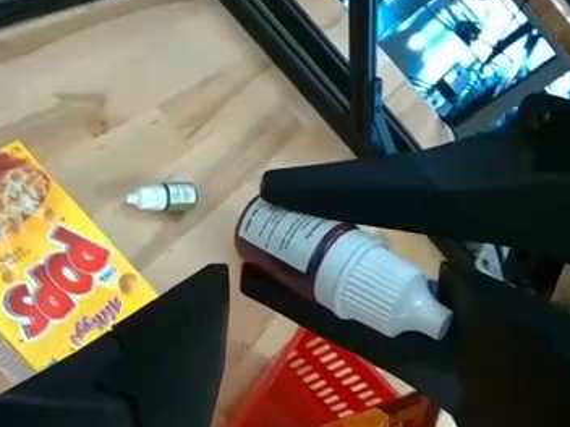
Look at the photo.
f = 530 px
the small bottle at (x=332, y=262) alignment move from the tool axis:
Left 0.3 cm and up 0.7 cm
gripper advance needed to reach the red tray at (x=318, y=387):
19.1 cm
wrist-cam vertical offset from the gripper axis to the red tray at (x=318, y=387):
Down 18.7 cm
